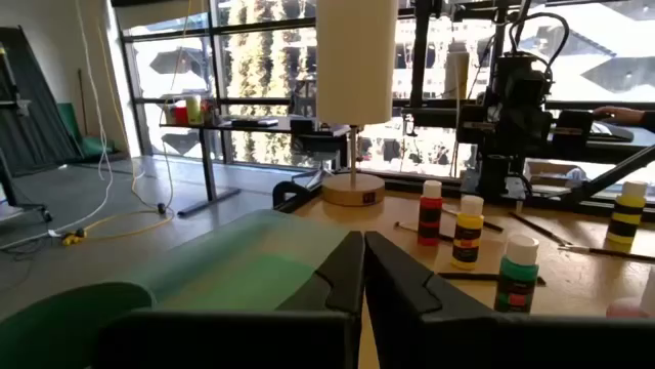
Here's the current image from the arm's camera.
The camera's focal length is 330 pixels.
Prompt: Judged from the camera's view, is the sentence 'the pink bottle at (626, 308) is not on the gripper's left' false or true?
Response: true

Prompt: If the camera's far clipping plane were pulled steadily inward, which of the pink bottle at (626, 308) or the white cap at (522, 244) would get clipped first?
Response: the white cap

Prompt: After mirroring the image left-to-right, on which side of the gripper, left or right, would the white cap at (522, 244) sit?
Response: left

Prompt: Suppose a robot must pull the white cap at (522, 244), not push it, so it lines up with the image centre. Which side of the white cap at (522, 244) should the gripper hold, left or right?
Response: left

